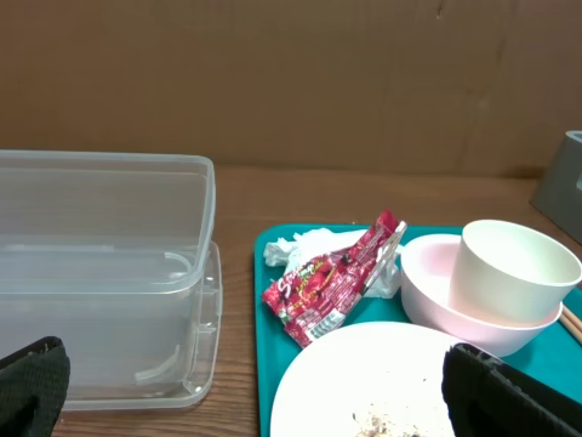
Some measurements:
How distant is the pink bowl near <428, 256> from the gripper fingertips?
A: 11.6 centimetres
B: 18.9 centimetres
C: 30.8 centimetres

C: 30.8 centimetres

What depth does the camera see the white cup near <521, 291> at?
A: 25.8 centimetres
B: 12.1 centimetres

A: 25.8 centimetres

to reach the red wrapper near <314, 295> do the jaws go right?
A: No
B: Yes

B: Yes

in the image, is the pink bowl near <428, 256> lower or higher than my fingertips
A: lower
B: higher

B: higher

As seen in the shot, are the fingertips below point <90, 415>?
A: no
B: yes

A: no

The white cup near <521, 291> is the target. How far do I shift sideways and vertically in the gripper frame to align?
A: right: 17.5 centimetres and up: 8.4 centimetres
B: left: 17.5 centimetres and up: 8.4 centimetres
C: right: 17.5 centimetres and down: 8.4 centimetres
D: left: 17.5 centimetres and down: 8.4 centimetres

C: right: 17.5 centimetres and down: 8.4 centimetres

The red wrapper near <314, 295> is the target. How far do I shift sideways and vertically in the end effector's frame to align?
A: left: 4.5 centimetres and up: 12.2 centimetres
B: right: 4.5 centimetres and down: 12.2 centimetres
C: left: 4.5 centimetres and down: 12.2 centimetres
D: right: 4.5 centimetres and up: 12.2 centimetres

B: right: 4.5 centimetres and down: 12.2 centimetres

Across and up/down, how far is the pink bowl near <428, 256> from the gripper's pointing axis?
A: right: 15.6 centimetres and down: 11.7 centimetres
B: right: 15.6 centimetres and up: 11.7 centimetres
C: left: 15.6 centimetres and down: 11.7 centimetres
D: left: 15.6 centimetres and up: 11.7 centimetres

A: right: 15.6 centimetres and down: 11.7 centimetres

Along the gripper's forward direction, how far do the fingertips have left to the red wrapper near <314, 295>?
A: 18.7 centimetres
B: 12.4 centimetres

A: 18.7 centimetres

